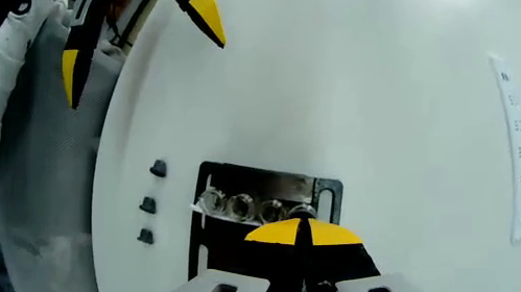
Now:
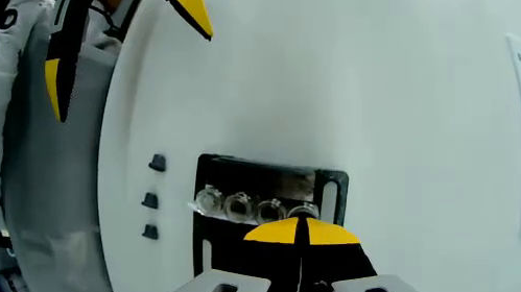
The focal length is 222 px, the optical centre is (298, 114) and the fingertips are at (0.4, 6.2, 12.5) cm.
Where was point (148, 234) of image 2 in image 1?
[143, 238]
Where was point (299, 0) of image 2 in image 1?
[299, 22]
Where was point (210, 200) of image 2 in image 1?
[213, 200]
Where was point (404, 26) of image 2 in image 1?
[395, 47]
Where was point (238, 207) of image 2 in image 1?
[240, 207]
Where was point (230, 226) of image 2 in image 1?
[231, 226]
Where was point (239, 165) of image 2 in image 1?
[244, 168]
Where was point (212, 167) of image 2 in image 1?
[215, 170]
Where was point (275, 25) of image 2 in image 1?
[277, 42]
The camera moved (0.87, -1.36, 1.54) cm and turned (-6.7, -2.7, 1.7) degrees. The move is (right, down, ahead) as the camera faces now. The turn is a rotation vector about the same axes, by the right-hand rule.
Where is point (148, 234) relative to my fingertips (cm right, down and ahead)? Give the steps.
In image 1: (143, 238)
Lens distortion: significant, but it mostly cancels in the depth
Corrected for the turn = (143, 238) rotated by (6.7, 2.7, -1.7) degrees = (169, 207)
Parallax in y = 207 − 234 = -27 px
Pixels from centre = 207 − 114 = 93 px
Depth = (focal length × move down − pixels from centre × move ahead) / parallax = (222 × (-1.36) − 93 × 1.54) / (-27) = (-301.92 − 143.22) / (-27) = -445.14 / (-27) = 16.5 cm
Right of the camera ≈ -15.6 cm
Down from the camera ≈ 12.4 cm
Offset = (right, down, depth) − fingertips = (-15.6, 12.4, 16.5) − (0.4, 6.2, 12.5) = (-16.0, 6.2, 4.0) cm
Between the fingers? no
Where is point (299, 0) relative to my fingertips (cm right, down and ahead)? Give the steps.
In image 1: (299, 22)
Lens distortion: too large to triangulate
Depth by eye ≈ 22.9 cm
Right of the camera ≈ 0.0 cm
Down from the camera ≈ -13.1 cm
Offset = (right, down, depth) − fingertips = (0.0, -13.1, 22.9) − (0.4, 6.2, 12.5) = (-0.4, -19.3, 10.4) cm
Between the fingers? no
